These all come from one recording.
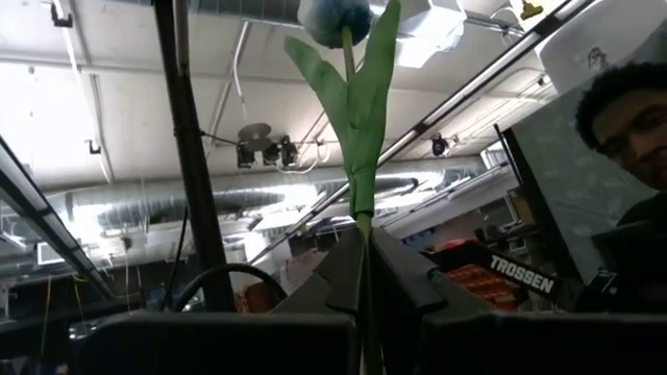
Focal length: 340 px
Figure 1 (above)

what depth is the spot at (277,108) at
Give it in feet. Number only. 11
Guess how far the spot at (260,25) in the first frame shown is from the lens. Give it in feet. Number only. 8
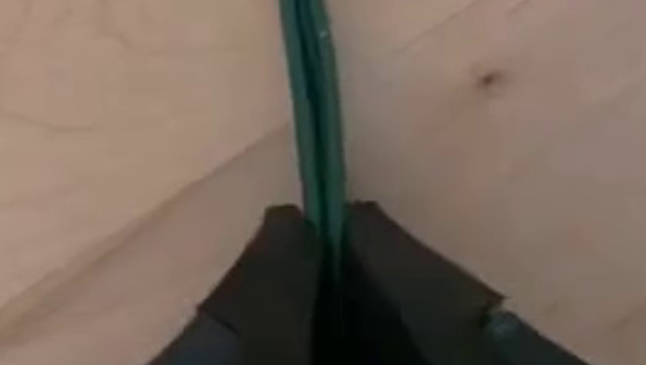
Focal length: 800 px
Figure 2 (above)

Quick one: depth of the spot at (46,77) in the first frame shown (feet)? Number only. 7
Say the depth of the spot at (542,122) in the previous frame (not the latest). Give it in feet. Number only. 5
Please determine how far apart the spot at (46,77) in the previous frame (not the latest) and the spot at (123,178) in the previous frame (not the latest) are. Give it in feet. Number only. 5
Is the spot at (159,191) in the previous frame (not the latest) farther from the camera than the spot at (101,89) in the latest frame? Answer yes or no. yes
